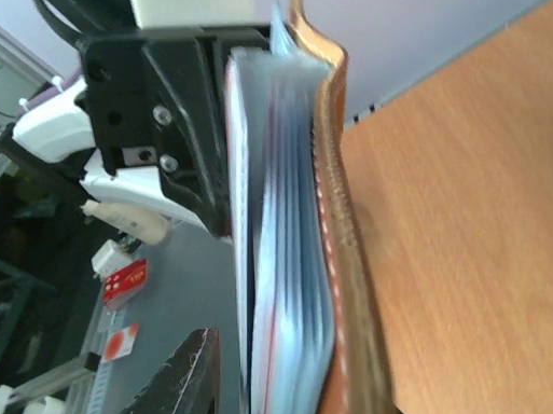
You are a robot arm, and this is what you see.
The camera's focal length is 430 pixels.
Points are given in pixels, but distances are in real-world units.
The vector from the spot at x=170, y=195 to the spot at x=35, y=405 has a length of 82 cm.
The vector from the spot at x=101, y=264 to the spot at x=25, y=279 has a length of 316 cm.
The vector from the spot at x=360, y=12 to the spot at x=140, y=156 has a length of 52 cm.
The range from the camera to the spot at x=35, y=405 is 77 cm.
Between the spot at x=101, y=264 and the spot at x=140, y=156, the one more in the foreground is the spot at x=140, y=156.
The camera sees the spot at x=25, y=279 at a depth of 342 cm.
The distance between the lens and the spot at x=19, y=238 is 429 cm.
